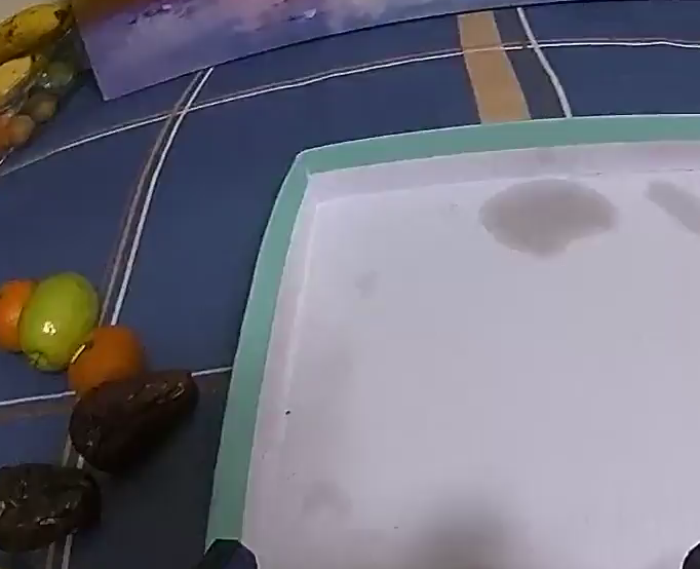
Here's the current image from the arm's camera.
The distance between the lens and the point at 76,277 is two hundred ninety-one millimetres.
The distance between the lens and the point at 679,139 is two hundred fifty-nine millimetres.
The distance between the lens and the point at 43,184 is four hundred seventeen millimetres.
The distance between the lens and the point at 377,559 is one hundred eighty-five millimetres.
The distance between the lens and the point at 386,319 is two hundred forty-nine millimetres.
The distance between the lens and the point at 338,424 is two hundred twenty-two millimetres.
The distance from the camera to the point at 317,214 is three hundred three millimetres.
